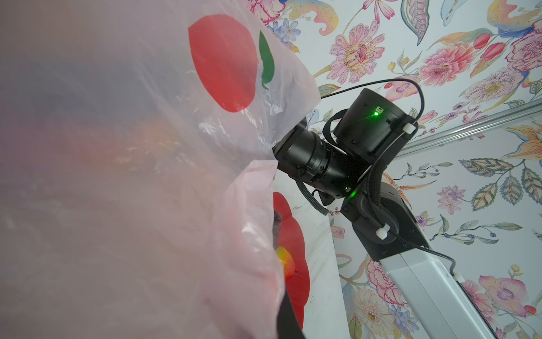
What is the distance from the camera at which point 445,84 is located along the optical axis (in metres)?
0.565

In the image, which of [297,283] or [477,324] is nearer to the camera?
[477,324]

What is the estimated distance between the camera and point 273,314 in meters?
0.075

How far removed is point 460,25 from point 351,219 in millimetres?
550

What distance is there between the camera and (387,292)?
2.199 feet

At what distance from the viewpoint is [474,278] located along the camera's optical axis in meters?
0.566

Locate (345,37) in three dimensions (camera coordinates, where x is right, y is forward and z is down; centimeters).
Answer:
(18.6, 45.7, -28.7)

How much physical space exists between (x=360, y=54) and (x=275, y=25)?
234 mm

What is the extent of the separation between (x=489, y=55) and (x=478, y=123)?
0.280 metres

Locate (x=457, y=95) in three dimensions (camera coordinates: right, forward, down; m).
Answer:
(0.600, 0.599, -0.204)

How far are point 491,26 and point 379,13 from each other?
27.7cm

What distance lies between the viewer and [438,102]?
0.622m

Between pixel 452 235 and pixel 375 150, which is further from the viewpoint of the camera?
pixel 452 235

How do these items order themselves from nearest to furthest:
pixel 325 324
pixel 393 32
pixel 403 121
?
pixel 403 121, pixel 393 32, pixel 325 324

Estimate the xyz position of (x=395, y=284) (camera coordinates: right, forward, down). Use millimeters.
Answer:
(146, 217, 127)

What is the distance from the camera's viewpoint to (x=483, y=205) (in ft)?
2.006

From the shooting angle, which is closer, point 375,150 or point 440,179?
point 375,150

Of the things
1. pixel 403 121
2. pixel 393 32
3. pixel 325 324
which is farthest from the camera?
pixel 325 324

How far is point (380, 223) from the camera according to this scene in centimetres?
20.2

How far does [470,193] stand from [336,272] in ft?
1.697

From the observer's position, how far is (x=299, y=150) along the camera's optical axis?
0.683 feet

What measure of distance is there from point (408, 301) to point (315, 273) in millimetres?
375

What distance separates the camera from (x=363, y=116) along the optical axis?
0.201 meters
